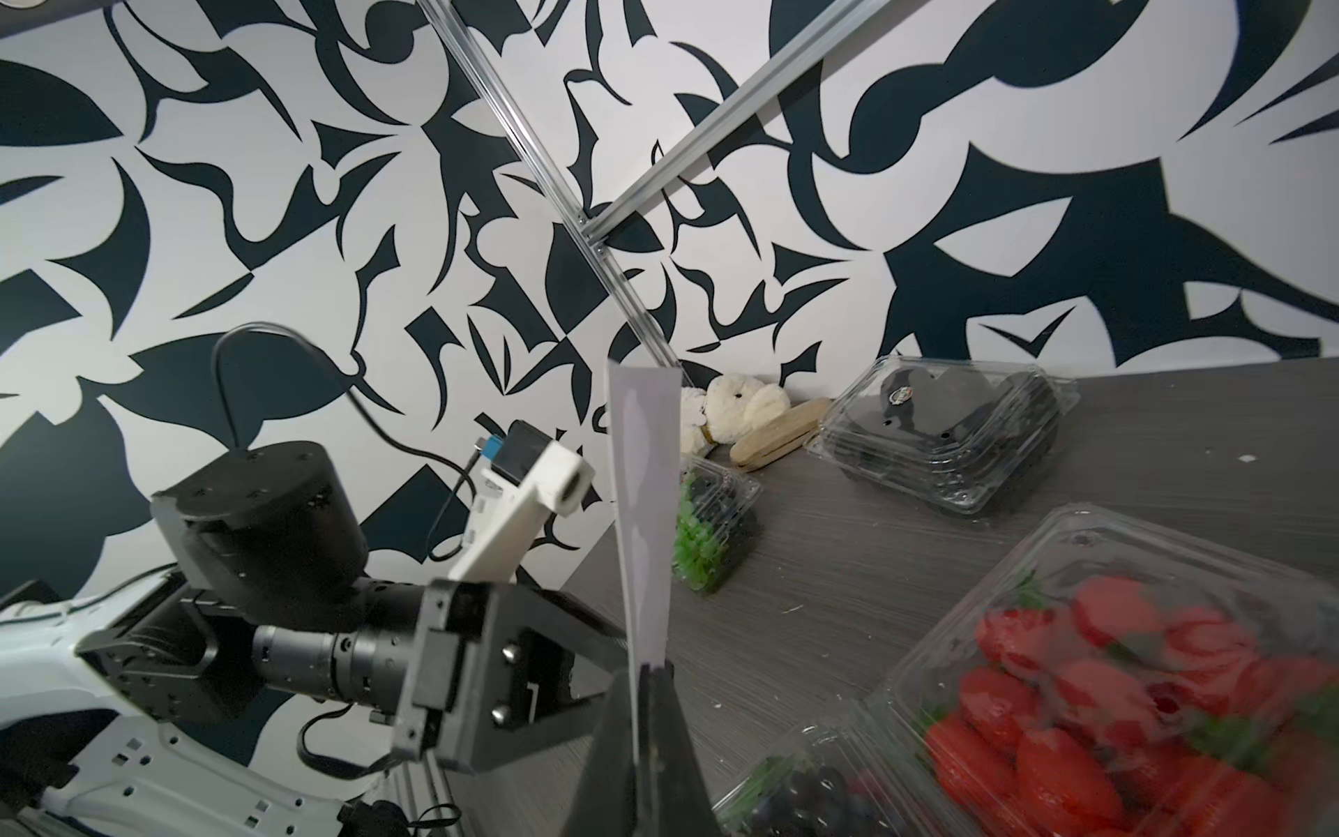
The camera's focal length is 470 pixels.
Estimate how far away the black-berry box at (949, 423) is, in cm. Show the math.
Physical span ≈ 19.5 cm
Opposite edges: (850, 387), (1041, 457)
Span in pixels = √((1041 - 850)² + (457 - 387)²) = 203 px
Depth = focal length · physical span / span in pixels = 470 · 19.5 / 203 = 45.1 cm
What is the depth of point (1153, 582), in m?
0.274
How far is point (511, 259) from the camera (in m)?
0.822
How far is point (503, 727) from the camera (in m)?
0.187
